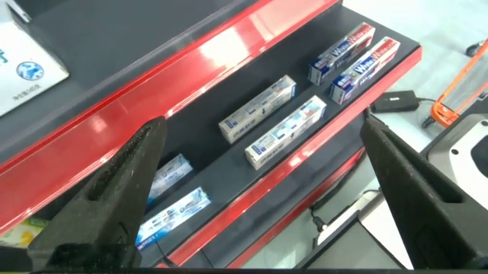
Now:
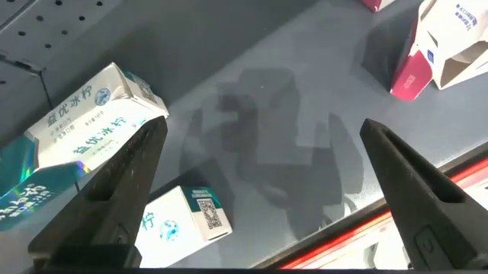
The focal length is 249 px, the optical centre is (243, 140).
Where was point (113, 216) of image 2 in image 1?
on the gripper
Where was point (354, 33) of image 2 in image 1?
out of view
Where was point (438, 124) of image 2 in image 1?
out of view
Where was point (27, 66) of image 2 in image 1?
out of view
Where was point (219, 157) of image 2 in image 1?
[73, 34]
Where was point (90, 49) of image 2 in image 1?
out of view
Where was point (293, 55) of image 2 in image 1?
out of view
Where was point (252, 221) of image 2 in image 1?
[93, 64]
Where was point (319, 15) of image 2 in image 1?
out of view
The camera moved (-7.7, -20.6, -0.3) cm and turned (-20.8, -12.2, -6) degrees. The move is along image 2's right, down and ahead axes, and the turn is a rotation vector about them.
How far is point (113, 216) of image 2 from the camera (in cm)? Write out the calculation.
Match in image 1: it moves with the camera, so can't triangulate
Estimated depth ~ 7.6 cm
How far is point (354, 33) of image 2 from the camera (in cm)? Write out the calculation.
Match in image 1: out of view, so can't triangulate
Estimated depth ~ 19.1 cm
